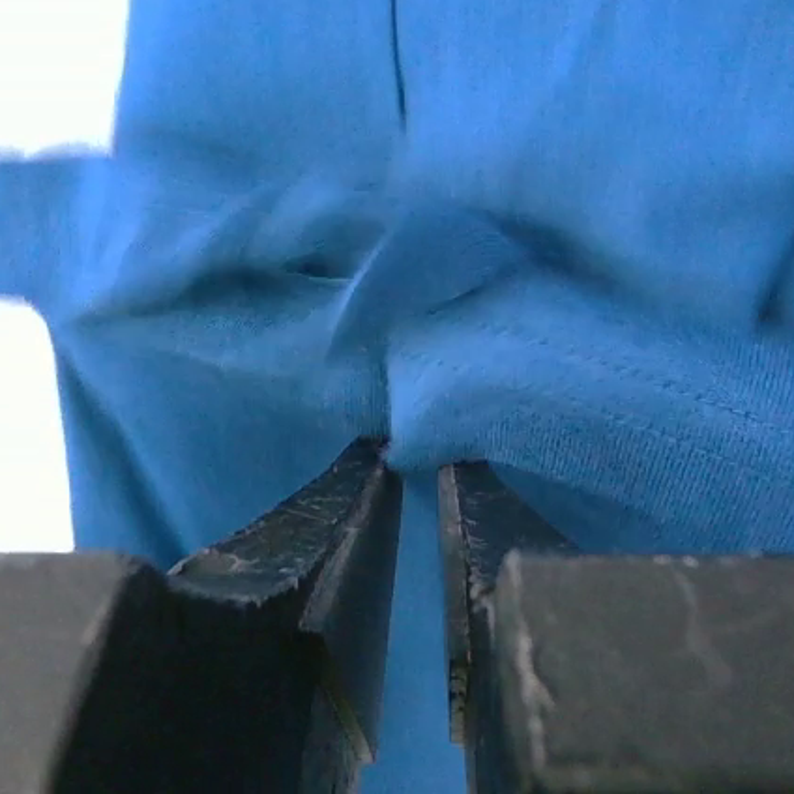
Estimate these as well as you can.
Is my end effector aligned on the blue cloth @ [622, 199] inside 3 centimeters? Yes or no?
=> no
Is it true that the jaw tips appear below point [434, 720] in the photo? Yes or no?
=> no
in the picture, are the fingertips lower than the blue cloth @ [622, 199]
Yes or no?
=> yes
